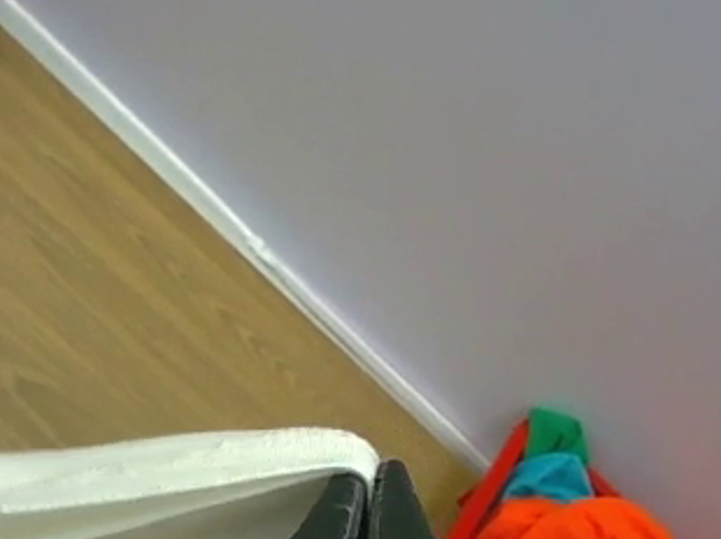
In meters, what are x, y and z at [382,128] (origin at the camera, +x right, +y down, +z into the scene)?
(0.018, -0.108, 0.727)

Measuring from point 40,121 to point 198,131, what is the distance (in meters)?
0.13

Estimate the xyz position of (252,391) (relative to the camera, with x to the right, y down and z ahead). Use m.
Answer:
(-0.087, 0.100, 0.741)

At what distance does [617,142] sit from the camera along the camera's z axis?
0.63 metres

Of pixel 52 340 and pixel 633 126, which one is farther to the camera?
pixel 52 340

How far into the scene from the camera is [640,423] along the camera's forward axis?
0.72 metres

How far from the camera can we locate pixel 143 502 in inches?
6.72

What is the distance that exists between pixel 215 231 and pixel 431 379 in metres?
0.23

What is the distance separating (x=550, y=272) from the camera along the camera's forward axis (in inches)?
27.76

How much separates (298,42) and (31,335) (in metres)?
0.30

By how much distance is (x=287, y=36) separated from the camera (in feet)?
2.40

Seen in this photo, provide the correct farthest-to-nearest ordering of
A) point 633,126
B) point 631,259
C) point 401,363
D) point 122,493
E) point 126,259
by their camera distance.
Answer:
point 401,363, point 126,259, point 631,259, point 633,126, point 122,493

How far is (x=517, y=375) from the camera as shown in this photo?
2.523ft

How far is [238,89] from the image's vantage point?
78.3 centimetres

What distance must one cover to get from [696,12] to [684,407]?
29.9 cm

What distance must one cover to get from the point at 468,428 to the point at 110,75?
45.5 cm

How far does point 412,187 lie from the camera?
0.74 m

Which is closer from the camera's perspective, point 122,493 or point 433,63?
point 122,493

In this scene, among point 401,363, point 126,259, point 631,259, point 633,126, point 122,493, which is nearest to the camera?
point 122,493

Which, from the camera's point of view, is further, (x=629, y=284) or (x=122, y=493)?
(x=629, y=284)

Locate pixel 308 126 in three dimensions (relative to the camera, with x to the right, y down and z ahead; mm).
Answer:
(-42, -115, 764)

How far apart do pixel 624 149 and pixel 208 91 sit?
362 millimetres

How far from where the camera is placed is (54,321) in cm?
69.4
